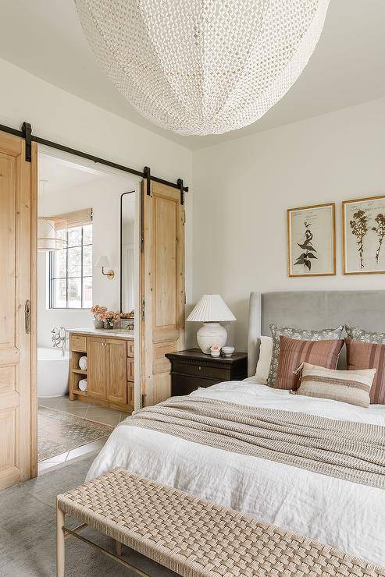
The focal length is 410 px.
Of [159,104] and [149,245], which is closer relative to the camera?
[159,104]

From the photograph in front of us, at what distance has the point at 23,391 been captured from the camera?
2.83 metres

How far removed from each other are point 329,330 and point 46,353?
390cm

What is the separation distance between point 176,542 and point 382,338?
7.06 feet

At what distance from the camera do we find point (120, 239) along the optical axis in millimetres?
5141

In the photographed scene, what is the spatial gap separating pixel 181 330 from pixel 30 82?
2.58 m

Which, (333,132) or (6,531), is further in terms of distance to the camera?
(333,132)

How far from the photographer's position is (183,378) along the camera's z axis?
3.94 meters

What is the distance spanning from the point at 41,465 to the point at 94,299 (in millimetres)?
2653

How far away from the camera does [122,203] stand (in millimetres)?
5105

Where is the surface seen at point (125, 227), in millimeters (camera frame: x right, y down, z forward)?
(-834, -761, 5078)

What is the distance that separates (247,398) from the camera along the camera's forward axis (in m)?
2.58

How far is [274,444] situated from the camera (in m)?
1.83

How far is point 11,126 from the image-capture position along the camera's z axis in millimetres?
2816

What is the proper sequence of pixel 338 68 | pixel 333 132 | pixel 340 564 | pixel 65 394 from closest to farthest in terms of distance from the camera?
pixel 340 564
pixel 338 68
pixel 333 132
pixel 65 394

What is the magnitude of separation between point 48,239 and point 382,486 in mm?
4753

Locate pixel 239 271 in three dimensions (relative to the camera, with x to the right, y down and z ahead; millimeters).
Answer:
(471, -169, 4113)

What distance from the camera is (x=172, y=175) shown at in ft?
13.9

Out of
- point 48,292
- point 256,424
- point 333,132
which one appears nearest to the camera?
point 256,424

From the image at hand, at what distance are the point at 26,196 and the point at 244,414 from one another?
81.9 inches

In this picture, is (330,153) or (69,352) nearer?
(330,153)

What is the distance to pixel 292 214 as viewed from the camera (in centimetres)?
377

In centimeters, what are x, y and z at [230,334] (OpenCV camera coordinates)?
(39, 47, 418)
